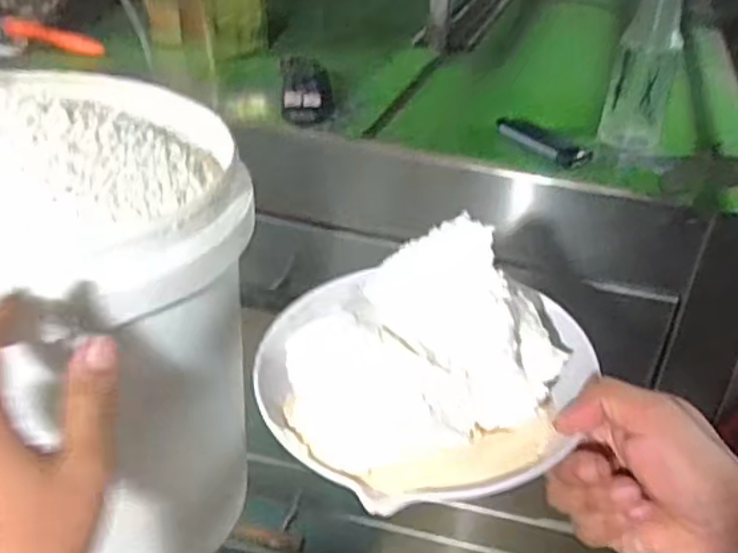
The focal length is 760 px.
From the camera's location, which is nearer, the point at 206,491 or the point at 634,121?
the point at 206,491

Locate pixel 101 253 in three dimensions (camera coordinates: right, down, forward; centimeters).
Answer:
(-15.9, -1.2, 48.8)

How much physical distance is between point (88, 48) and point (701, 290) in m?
0.795

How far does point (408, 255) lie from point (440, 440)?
10.2 cm

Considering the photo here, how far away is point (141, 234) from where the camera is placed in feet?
1.633

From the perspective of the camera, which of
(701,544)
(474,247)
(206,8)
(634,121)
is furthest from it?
(206,8)

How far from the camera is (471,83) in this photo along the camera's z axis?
1153mm

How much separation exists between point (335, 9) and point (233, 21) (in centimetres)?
74.7

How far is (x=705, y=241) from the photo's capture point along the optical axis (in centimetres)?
77.6

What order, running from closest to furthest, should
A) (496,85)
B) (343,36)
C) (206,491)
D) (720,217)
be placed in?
(206,491), (720,217), (496,85), (343,36)

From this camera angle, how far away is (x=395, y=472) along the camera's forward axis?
378 mm

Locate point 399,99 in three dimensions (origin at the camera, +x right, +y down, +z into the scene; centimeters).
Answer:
(4.2, -21.6, 95.9)

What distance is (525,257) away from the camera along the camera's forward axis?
84.6 centimetres

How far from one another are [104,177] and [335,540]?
34.24 inches

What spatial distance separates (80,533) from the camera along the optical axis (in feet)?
1.170

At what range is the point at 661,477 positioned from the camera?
35.8cm

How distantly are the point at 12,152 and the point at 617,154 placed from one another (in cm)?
59.1

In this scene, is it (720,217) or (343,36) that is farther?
(343,36)

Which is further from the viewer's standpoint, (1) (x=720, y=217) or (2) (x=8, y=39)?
(2) (x=8, y=39)

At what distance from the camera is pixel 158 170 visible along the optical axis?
1.840ft

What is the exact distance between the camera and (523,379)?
0.402m

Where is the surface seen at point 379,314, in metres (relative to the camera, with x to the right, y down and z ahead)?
(0.007, 0.020, 0.388)

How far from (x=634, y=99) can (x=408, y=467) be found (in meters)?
0.641
